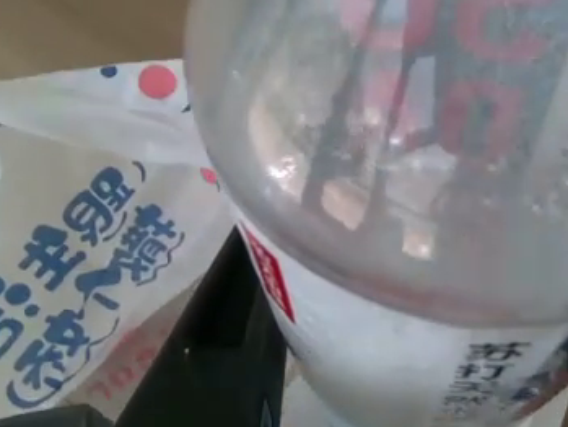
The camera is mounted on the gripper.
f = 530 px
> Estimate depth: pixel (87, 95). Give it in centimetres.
21.6 cm
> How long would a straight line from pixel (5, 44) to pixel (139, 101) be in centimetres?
30.2 cm
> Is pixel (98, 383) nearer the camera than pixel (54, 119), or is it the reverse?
pixel (54, 119)
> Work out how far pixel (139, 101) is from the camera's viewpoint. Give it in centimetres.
21.8 cm
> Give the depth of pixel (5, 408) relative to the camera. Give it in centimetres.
23.7 cm
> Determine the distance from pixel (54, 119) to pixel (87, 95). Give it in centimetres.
1.5 cm
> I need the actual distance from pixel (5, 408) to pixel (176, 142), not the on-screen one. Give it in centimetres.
12.9 cm
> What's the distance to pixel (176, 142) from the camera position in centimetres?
23.0 cm
